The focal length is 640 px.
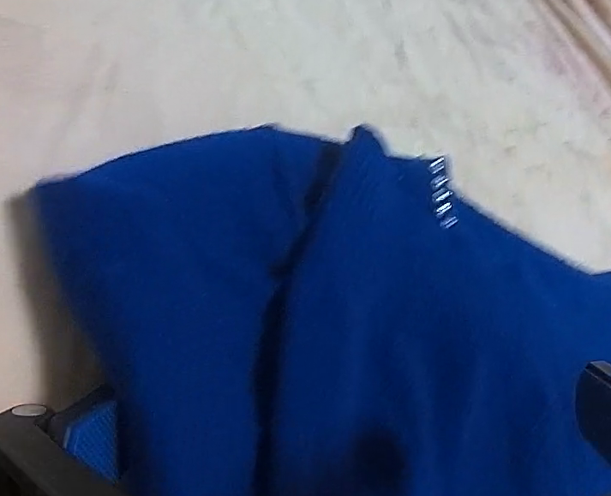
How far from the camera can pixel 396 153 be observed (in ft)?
0.893

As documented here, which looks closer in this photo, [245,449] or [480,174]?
[245,449]

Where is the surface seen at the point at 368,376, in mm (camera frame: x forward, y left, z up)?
(165, -16, -33)

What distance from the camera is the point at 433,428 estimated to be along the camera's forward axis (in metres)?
0.164

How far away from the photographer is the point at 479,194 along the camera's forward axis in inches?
11.88

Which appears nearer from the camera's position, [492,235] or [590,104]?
[492,235]

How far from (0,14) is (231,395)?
130 mm

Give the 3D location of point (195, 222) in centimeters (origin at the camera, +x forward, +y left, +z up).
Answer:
(17.0, 2.9, 0.7)

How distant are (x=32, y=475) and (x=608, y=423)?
10.4 cm

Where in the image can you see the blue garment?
[380, 332]

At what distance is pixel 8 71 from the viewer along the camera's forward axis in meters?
0.164

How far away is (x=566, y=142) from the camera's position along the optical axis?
1.365 feet

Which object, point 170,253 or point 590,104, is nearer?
point 170,253

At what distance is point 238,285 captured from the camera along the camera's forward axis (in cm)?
16.6

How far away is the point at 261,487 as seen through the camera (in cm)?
13.2

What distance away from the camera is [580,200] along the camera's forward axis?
386mm

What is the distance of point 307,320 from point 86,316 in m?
0.057

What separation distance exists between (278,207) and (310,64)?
0.098m
